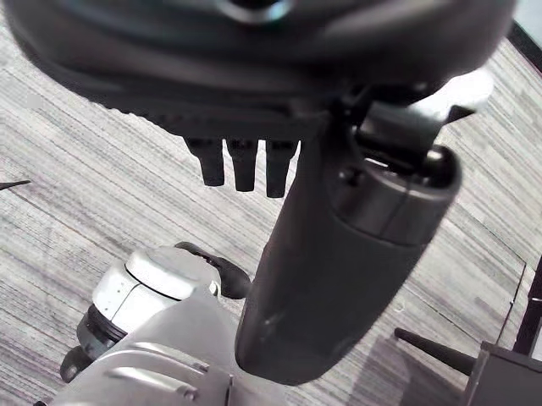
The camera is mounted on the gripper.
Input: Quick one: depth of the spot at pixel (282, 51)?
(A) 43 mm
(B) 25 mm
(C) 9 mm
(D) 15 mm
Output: A
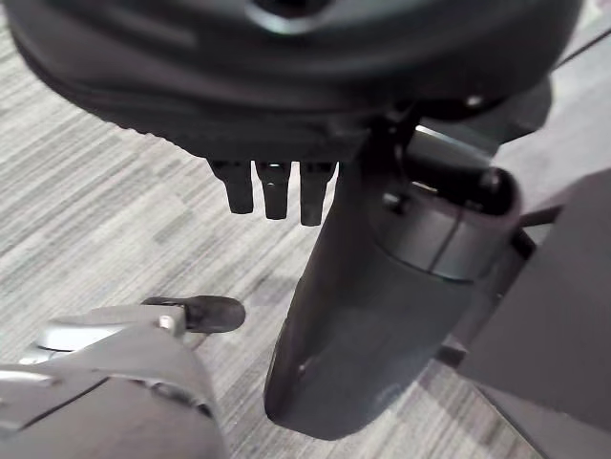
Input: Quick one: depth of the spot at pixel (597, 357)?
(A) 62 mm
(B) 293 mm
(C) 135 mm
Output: B
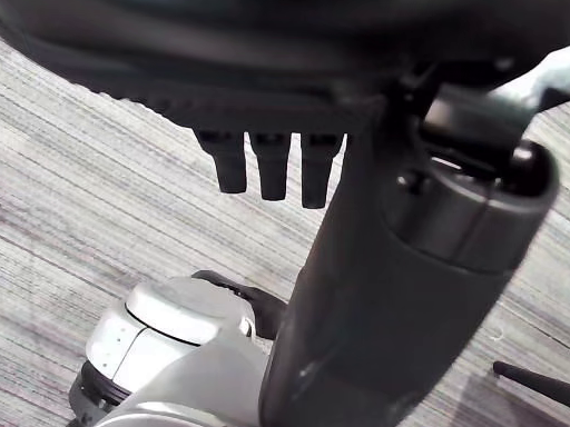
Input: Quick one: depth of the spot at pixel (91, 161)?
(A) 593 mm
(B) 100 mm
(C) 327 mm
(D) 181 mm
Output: A
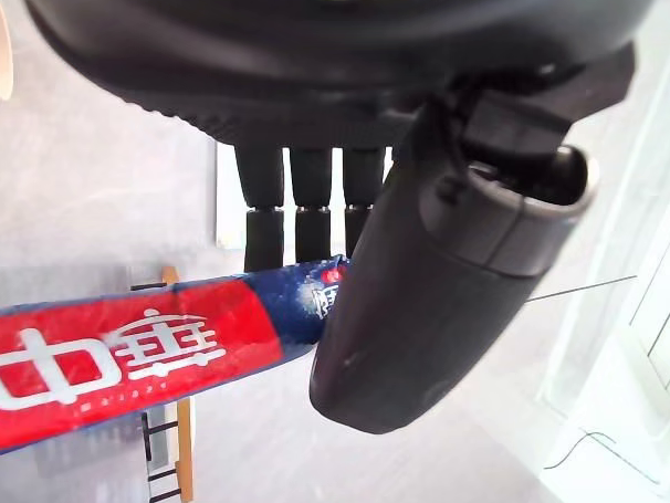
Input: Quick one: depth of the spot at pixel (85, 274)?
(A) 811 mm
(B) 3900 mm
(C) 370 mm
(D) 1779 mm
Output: C
